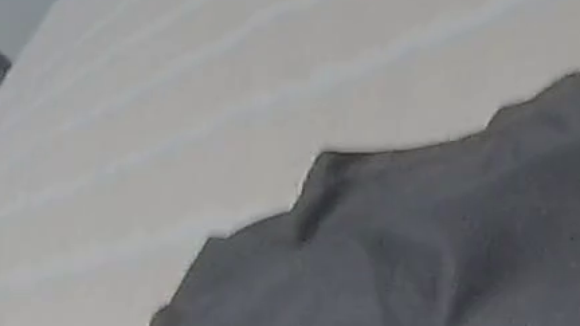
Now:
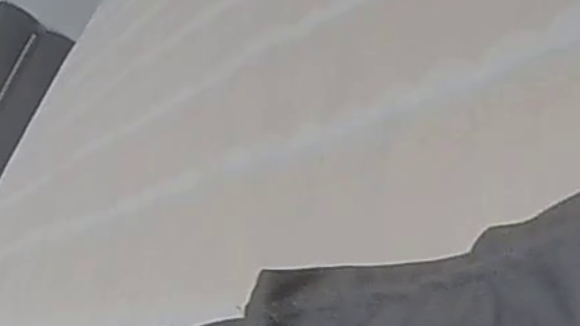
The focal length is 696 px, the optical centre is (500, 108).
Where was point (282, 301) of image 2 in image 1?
[338, 172]
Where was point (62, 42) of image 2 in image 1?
out of view
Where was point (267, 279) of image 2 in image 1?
[326, 158]
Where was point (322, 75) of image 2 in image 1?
[338, 31]
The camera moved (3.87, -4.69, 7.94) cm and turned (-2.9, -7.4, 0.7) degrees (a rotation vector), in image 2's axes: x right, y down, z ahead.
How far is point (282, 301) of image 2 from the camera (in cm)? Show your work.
Same point in image 1: (338, 172)
Lens distortion: too large to triangulate
Depth ≈ 20.9 cm
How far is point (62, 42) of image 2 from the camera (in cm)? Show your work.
Same point in image 1: out of view, so can't triangulate
Depth ≈ 212.9 cm
